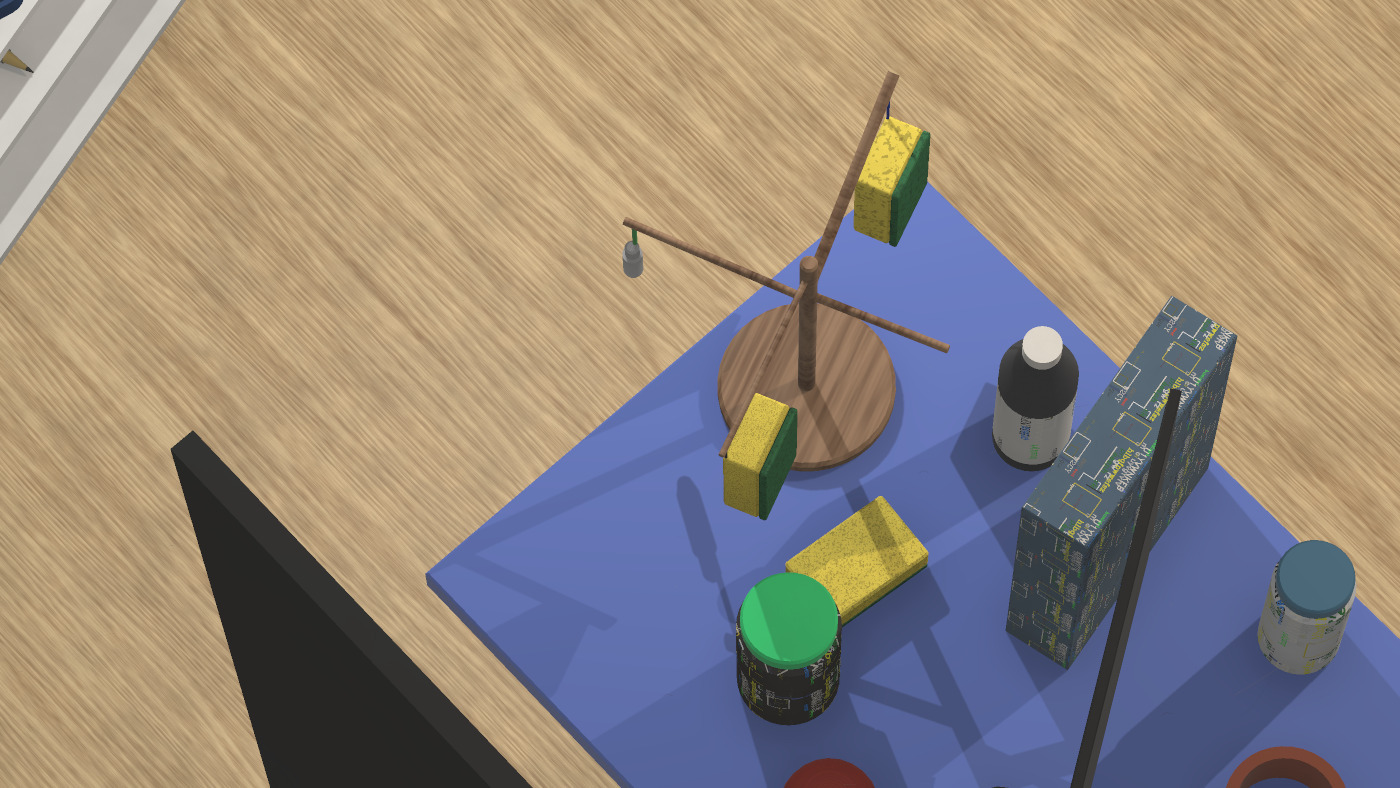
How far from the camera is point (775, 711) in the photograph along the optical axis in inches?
152.47

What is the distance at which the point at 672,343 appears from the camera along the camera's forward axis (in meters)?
5.01

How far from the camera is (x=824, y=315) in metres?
4.02

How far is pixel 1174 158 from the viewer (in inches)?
200.16

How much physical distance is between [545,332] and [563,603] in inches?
43.30

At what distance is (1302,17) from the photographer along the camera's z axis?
5.14m

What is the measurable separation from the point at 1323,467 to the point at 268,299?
104.8cm

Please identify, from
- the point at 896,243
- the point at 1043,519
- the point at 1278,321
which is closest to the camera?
the point at 1043,519

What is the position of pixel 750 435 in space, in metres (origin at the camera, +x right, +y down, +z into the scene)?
(0.037, 0.031, 3.770)

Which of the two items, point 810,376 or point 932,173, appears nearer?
point 810,376

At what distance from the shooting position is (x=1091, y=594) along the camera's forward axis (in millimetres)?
3808

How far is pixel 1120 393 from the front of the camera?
3.72 m

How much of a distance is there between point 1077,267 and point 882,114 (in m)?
1.26

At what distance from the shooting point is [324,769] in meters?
3.82

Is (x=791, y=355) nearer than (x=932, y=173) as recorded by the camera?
Yes

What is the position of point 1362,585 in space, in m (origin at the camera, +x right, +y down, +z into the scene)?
(0.638, 0.184, 4.912)

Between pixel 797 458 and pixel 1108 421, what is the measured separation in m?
0.35
